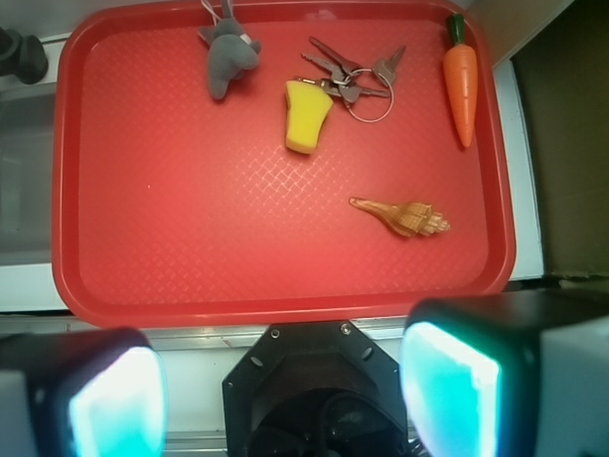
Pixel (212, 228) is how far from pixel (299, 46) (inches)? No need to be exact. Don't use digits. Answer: Seven inches
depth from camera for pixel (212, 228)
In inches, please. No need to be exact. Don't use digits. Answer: Eleven inches
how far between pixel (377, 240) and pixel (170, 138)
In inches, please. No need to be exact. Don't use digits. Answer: Eight inches
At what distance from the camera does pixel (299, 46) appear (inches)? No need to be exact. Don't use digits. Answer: Twelve inches
